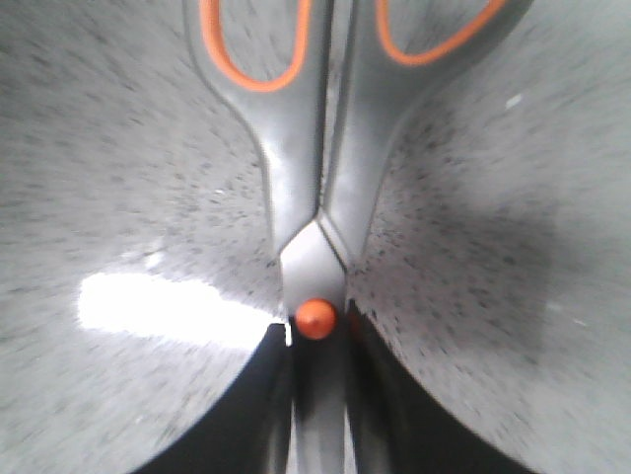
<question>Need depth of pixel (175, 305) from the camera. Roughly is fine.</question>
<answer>Roughly 21cm.</answer>
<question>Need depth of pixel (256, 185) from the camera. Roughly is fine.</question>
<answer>Roughly 20cm.</answer>
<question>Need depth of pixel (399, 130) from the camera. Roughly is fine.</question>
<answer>Roughly 10cm.</answer>
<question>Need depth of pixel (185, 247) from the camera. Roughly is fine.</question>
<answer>Roughly 21cm.</answer>
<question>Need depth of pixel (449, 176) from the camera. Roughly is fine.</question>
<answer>Roughly 20cm.</answer>
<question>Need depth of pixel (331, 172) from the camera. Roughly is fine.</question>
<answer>Roughly 10cm.</answer>
